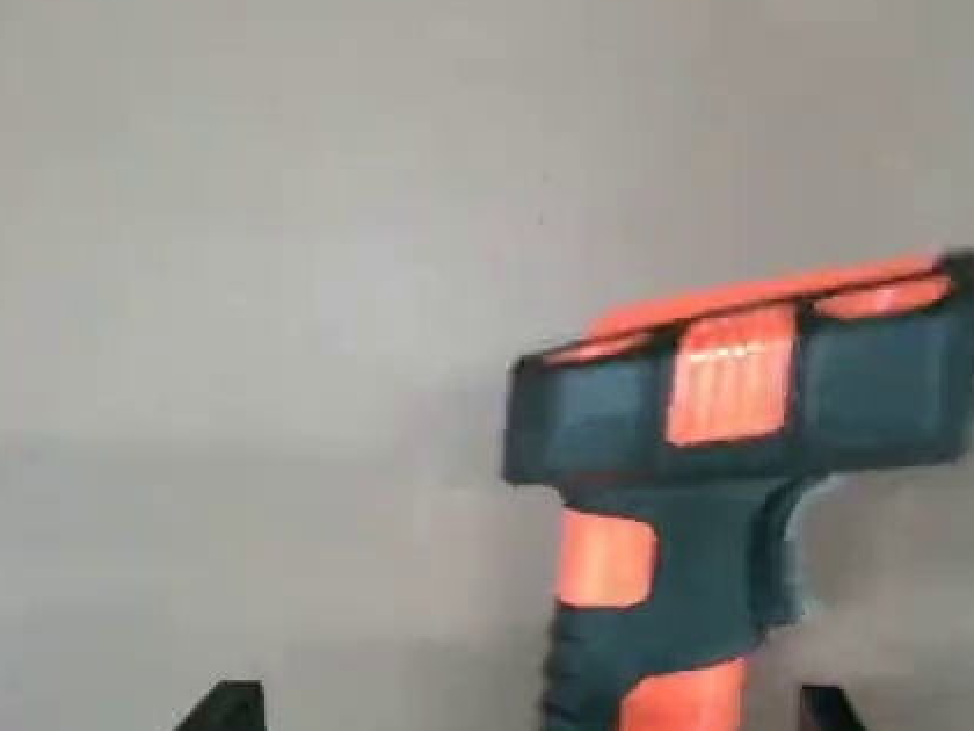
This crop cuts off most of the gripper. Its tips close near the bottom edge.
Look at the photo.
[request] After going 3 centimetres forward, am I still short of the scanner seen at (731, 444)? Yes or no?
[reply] no
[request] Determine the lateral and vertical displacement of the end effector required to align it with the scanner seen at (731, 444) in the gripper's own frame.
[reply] 35 millimetres to the right, 41 millimetres up
